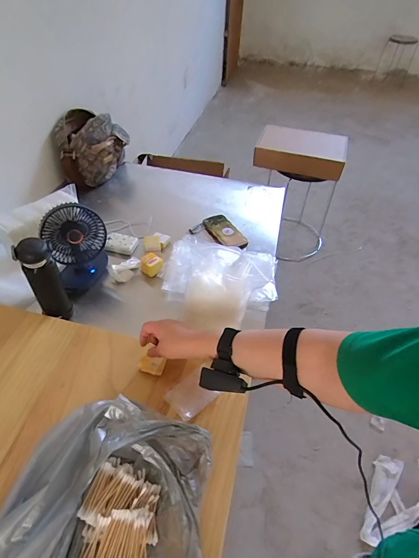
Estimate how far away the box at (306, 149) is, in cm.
144.7
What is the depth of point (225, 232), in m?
1.030
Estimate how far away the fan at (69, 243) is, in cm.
83.1
